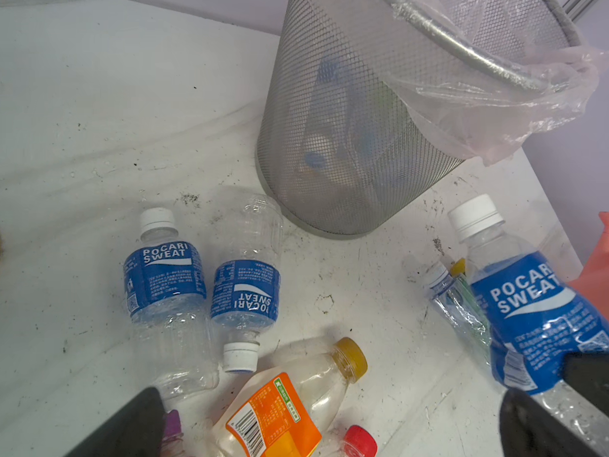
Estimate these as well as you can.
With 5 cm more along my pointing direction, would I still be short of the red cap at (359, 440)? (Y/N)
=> Y
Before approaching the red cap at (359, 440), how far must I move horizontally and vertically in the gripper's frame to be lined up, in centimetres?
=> 2.4 to the right, 22.4 down
